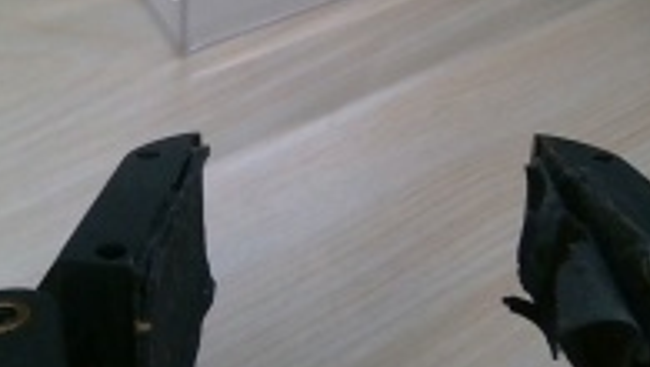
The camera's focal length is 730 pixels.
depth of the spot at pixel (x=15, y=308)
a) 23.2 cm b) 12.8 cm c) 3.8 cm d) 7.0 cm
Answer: d
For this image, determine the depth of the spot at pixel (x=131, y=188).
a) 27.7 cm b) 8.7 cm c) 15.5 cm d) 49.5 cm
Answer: b
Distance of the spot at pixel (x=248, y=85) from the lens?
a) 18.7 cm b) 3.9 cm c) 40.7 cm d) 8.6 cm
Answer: a
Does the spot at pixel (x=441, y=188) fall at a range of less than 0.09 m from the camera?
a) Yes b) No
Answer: b
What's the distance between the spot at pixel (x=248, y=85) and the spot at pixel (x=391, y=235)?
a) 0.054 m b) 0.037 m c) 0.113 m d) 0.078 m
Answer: a
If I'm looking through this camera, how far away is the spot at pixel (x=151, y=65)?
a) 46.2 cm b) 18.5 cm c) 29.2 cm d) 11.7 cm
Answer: b
